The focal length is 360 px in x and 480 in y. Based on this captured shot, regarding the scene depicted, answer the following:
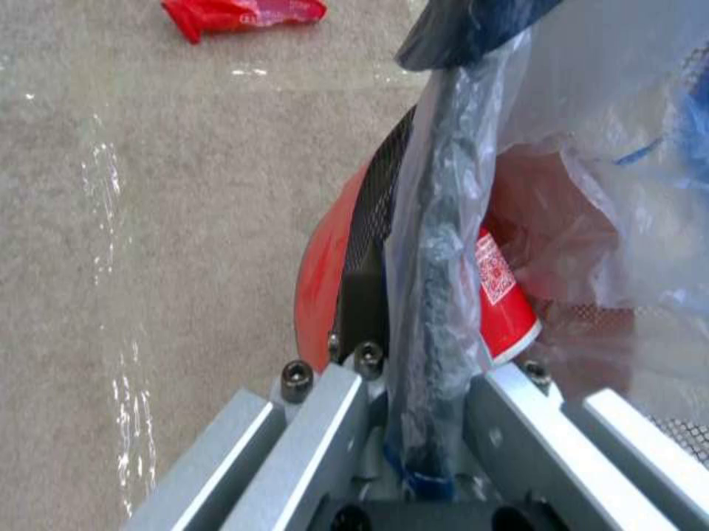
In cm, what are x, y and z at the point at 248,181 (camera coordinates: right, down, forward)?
(-13.1, -7.7, 45.5)

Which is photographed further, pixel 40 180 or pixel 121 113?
pixel 121 113

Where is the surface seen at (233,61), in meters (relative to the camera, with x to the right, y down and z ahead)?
(-0.165, -0.209, 0.498)

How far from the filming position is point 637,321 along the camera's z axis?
0.189 metres

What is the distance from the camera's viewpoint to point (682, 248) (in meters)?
0.174

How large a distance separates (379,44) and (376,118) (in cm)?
12.5

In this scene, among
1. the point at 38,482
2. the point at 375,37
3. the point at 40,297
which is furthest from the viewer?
the point at 375,37

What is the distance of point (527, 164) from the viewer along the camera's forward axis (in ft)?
0.644

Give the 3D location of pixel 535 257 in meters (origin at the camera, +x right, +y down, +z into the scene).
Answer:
(0.108, -0.003, 0.214)

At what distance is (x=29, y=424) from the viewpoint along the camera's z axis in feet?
1.029

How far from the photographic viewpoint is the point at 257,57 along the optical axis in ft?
1.693

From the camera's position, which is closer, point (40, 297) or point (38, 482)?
point (38, 482)

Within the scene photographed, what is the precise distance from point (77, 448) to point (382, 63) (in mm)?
562

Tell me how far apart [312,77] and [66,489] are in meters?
0.466

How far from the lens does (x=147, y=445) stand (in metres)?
0.337

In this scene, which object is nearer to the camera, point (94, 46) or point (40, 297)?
point (40, 297)

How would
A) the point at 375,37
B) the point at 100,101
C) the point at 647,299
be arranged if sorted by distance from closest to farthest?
the point at 647,299 < the point at 100,101 < the point at 375,37

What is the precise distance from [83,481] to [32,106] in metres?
0.298

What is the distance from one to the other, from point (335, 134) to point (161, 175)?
0.770ft

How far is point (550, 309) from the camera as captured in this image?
0.211 meters

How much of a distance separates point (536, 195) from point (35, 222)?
0.446m

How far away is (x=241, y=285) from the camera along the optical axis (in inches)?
16.20

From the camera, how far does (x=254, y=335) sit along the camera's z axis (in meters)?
0.400
